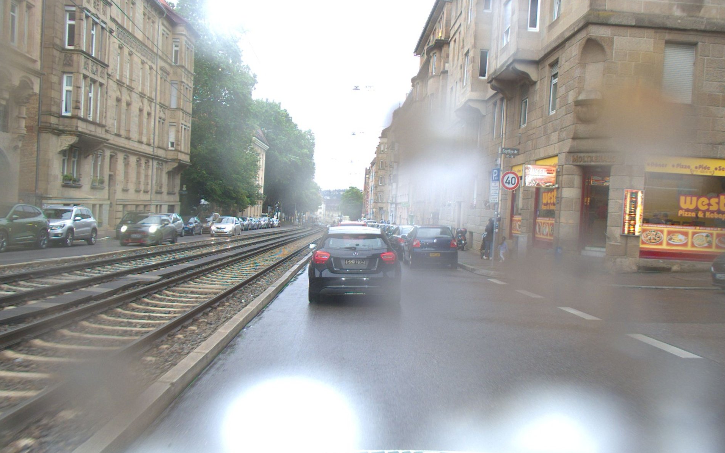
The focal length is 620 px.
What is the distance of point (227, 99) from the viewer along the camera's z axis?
226 ft

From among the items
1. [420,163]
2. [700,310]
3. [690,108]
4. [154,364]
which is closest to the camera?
[154,364]

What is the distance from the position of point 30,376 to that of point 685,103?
18710 mm

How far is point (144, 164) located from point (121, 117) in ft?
18.8

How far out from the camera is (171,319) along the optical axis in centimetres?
969

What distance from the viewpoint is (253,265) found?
2154 cm

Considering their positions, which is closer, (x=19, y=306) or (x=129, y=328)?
(x=129, y=328)

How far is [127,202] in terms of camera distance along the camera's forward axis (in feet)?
147

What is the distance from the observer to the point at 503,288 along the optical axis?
14529 mm

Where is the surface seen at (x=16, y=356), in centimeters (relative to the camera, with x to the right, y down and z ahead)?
(-375, 135, 674)

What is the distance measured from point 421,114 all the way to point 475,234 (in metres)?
31.5

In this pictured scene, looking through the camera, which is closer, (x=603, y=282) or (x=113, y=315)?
(x=113, y=315)

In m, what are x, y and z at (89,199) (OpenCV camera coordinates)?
(-16.94, -1.64, 38.51)

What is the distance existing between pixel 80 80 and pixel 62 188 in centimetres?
585

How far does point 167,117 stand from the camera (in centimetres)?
5360

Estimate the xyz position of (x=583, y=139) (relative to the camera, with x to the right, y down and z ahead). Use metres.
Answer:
(6.83, -2.56, 18.98)

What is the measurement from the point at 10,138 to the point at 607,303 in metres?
28.0

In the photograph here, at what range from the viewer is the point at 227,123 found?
6553cm

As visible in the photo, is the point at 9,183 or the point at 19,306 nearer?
the point at 19,306

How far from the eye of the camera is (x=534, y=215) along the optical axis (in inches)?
910

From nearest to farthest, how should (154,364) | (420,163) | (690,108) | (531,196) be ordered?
(154,364) → (690,108) → (531,196) → (420,163)

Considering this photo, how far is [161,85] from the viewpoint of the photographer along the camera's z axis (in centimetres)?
5182

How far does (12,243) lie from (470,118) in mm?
23693
